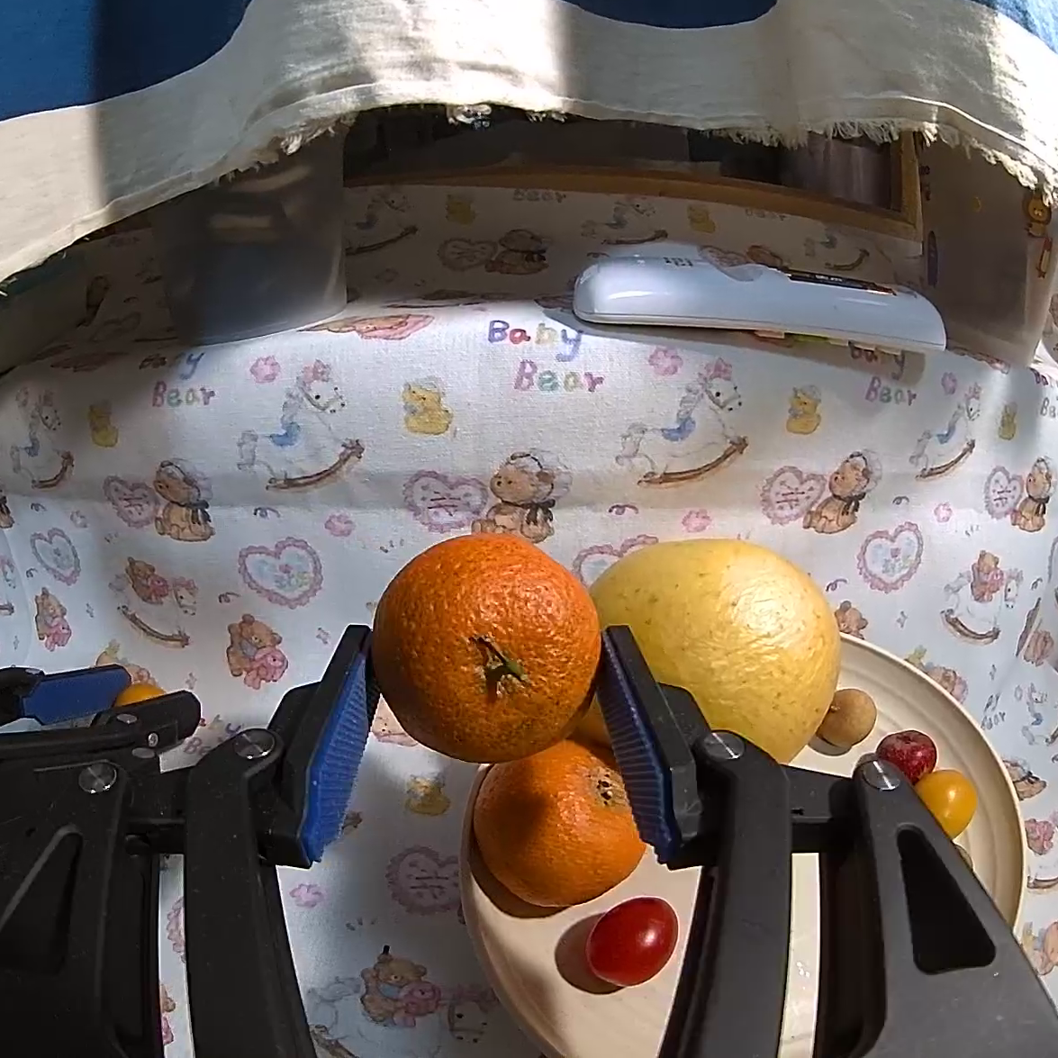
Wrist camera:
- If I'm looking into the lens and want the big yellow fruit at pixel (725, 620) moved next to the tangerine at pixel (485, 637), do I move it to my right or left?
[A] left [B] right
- B
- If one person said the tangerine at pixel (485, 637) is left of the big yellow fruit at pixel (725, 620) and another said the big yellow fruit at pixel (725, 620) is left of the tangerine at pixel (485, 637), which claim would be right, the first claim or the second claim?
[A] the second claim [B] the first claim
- B
